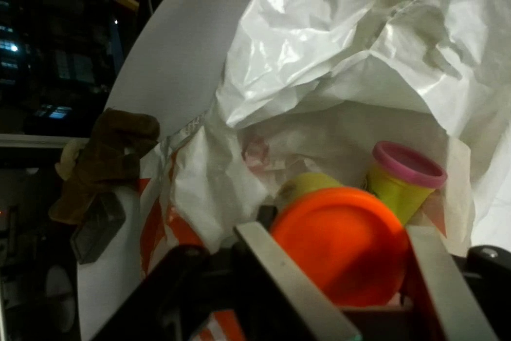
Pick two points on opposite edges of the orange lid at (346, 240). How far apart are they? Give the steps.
Actual size ≈ 4.9 cm
Edges: (304, 195), (396, 293)
Size in pixels = √((396 - 304)² + (293 - 195)²) = 134 px
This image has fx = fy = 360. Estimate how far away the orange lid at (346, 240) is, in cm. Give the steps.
Distance from the camera = focal length × actual size / size in pixels = 360 × 4.9 / 134 = 13.2 cm
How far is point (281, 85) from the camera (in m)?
0.192
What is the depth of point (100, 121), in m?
0.515
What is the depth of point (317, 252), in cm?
12.8
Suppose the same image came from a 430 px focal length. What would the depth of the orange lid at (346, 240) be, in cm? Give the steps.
Distance from the camera = focal length × actual size / size in pixels = 430 × 4.9 / 134 = 15.7 cm
